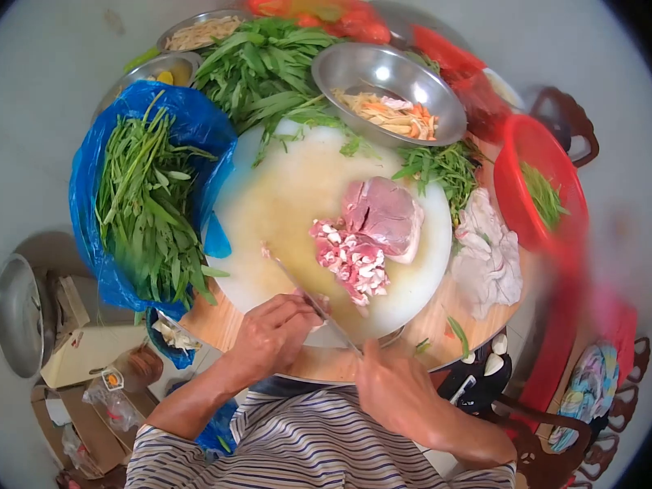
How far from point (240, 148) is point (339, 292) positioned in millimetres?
295

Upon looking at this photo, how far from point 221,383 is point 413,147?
1.566ft

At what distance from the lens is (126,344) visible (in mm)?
1149

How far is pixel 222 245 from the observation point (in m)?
0.351

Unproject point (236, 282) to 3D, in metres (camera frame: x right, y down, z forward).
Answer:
(-0.130, 0.055, 0.347)

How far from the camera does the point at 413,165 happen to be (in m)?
0.413

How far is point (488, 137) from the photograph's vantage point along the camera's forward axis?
20.68 inches

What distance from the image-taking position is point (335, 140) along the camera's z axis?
0.428m

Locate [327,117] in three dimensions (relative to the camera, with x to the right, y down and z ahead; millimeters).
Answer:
(6, -239, 430)

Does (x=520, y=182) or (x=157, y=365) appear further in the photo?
(x=157, y=365)

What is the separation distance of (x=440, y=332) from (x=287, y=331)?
0.933 feet

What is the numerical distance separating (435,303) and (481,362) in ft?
1.914

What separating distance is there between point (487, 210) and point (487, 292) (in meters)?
0.163

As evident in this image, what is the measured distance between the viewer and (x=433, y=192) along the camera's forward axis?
1.382 feet

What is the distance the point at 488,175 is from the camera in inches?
19.57

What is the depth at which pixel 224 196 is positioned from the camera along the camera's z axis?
0.373m

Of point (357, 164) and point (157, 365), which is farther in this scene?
point (157, 365)

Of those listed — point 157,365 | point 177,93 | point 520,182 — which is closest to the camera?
point 177,93

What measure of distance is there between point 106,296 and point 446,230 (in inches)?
22.36

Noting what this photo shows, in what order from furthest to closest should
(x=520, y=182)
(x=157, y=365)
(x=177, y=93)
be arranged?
(x=157, y=365), (x=520, y=182), (x=177, y=93)

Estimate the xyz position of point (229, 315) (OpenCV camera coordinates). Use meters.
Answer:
(-0.152, 0.113, 0.367)

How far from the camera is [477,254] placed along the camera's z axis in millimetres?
398

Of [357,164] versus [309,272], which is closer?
[309,272]
